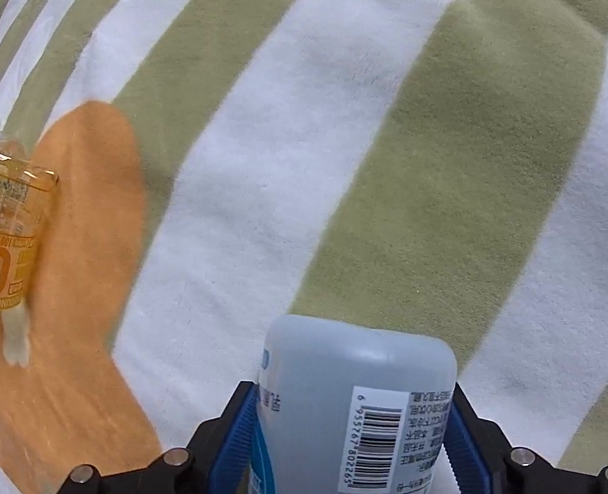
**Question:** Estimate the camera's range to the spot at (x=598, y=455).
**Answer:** about 9 centimetres

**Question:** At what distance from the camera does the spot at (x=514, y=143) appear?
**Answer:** about 11 centimetres

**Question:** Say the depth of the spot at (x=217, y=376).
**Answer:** about 13 centimetres

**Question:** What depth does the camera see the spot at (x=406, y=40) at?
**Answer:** about 12 centimetres

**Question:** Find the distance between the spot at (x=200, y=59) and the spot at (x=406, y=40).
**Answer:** about 9 centimetres

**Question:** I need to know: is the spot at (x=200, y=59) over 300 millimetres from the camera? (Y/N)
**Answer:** N

